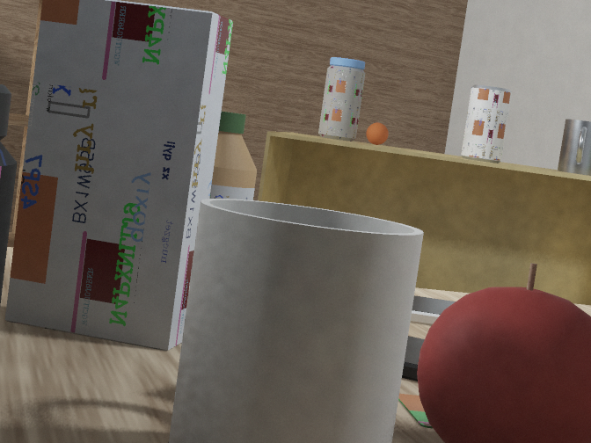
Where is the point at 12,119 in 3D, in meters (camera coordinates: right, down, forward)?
(-0.389, -0.140, 1.581)

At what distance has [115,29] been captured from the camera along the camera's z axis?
559 millimetres

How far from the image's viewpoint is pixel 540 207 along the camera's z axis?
2.116 meters

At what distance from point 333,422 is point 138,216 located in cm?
22.7

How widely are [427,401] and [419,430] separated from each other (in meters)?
0.053

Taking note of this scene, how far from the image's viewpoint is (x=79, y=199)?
568mm

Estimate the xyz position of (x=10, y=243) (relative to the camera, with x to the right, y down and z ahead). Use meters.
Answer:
(-0.441, 0.033, 1.774)

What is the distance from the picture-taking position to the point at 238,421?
1.197ft

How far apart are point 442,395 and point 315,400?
0.079 m

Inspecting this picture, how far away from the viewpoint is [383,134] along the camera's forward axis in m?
2.066

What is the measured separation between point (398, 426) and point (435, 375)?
0.064 meters

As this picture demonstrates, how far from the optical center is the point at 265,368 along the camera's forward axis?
36.1cm

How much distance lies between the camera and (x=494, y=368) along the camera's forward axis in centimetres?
41.2

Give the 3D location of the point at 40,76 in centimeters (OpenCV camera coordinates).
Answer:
(-12.6, -7.2, 56.8)

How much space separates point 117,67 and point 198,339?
0.223 metres

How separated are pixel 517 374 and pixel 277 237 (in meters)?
0.110

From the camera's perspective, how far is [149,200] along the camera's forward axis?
1.841 feet

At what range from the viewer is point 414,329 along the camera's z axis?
731 mm
